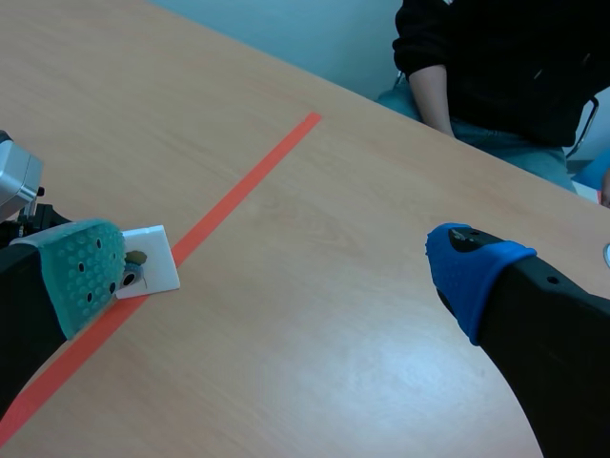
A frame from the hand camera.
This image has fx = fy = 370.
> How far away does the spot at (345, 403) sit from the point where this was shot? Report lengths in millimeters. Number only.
322
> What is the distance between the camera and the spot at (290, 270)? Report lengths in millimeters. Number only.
393
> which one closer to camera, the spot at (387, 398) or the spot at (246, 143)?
spot at (387, 398)
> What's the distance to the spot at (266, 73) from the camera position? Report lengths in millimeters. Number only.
609
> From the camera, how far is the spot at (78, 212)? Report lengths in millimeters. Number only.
395
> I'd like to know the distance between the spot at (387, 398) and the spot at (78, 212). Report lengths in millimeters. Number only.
364
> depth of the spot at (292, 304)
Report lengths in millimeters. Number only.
370
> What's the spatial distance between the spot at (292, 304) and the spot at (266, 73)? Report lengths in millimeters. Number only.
409
